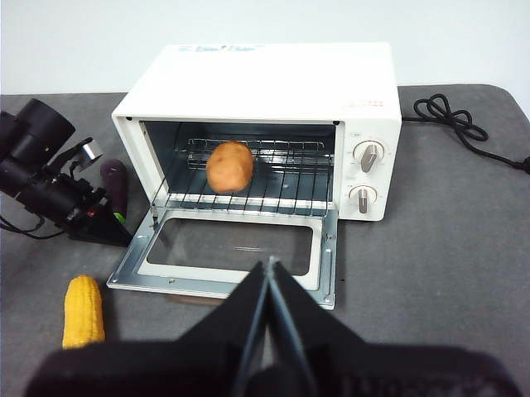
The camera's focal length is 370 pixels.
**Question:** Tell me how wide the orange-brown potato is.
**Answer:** 64 mm

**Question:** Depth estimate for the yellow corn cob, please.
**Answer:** 459 mm

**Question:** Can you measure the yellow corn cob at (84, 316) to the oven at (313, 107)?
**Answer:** 378 mm

